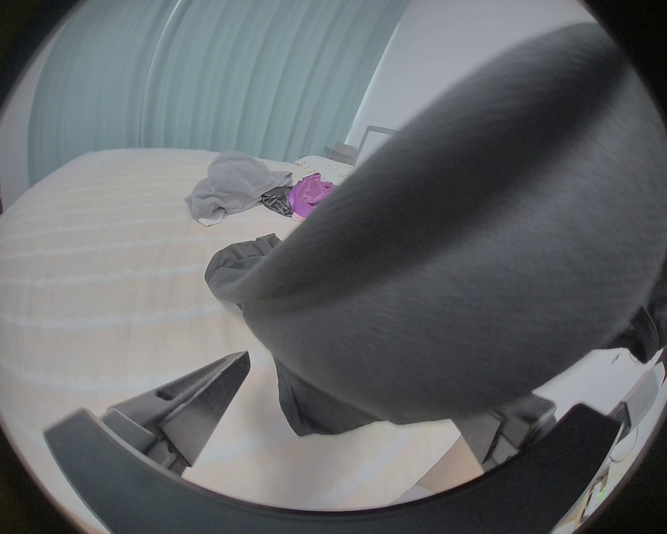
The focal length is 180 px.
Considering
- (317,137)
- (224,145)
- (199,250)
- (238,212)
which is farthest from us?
(317,137)

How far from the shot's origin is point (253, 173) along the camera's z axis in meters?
0.396

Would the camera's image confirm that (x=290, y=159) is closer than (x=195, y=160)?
No

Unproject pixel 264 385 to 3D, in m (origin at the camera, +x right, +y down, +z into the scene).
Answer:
(-0.068, 0.118, 0.153)

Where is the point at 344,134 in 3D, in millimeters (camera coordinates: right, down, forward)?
(109, -1232, 1436)

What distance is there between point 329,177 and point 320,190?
1.326 ft

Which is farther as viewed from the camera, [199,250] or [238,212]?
[238,212]

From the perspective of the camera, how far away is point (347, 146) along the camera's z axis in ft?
4.527

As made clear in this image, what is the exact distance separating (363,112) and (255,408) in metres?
1.841

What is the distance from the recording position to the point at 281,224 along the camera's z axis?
1.362ft

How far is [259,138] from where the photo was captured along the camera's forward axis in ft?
3.815

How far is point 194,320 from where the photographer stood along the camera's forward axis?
173 mm

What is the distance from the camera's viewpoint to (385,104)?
1.017m

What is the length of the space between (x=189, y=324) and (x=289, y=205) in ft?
1.239

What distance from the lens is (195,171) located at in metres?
0.513

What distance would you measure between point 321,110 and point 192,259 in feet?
5.320

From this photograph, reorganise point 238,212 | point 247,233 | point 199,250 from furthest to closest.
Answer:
point 238,212 > point 247,233 > point 199,250

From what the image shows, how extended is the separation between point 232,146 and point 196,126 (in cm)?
32.9

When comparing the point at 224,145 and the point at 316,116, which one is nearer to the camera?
the point at 224,145

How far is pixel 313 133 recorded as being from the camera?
4.419 feet

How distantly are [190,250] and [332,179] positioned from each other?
0.678 metres

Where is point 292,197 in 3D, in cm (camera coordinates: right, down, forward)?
(-10.9, -18.7, 45.8)

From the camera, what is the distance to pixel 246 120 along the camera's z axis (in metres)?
1.029
